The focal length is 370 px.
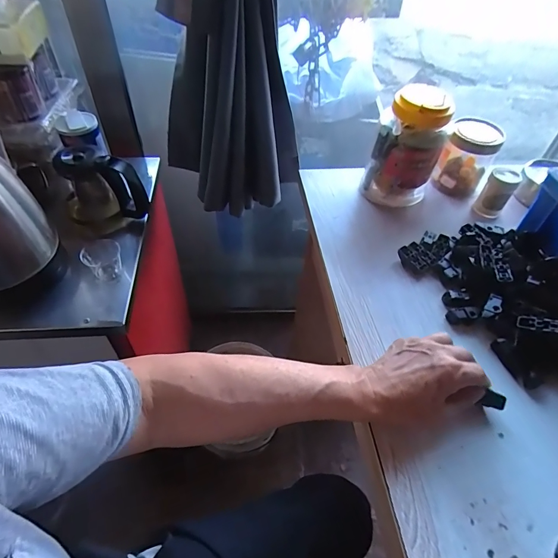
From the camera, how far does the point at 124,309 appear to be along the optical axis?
53.4 centimetres

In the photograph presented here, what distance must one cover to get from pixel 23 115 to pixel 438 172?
669mm

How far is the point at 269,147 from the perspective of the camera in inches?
27.60

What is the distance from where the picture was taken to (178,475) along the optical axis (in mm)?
1023

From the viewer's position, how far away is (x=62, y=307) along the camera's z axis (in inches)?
21.52

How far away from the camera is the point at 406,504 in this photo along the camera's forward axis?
1.153 ft

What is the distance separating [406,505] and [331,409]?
0.11 meters

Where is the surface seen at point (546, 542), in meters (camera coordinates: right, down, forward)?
(0.243, 0.239, 0.338)

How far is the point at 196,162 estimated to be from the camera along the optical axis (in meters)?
0.74

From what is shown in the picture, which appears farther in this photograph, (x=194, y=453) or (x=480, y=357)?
(x=194, y=453)

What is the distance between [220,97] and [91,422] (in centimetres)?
53.2

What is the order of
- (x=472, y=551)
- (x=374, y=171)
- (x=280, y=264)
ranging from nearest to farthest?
(x=472, y=551), (x=374, y=171), (x=280, y=264)

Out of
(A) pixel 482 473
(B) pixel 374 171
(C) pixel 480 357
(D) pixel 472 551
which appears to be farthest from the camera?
(B) pixel 374 171

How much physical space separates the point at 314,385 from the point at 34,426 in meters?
0.23

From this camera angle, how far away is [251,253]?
1.44 m

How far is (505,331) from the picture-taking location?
18.05 inches

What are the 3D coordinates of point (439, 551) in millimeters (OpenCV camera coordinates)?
(142, 242, 329)

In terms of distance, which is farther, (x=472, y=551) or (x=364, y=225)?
(x=364, y=225)

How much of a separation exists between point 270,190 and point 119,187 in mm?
273

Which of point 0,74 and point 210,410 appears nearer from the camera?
point 210,410

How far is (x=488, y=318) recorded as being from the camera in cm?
47.1

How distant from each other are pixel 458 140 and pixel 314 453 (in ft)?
2.98

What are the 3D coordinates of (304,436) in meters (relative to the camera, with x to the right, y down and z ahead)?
(0.075, 0.470, 1.107)
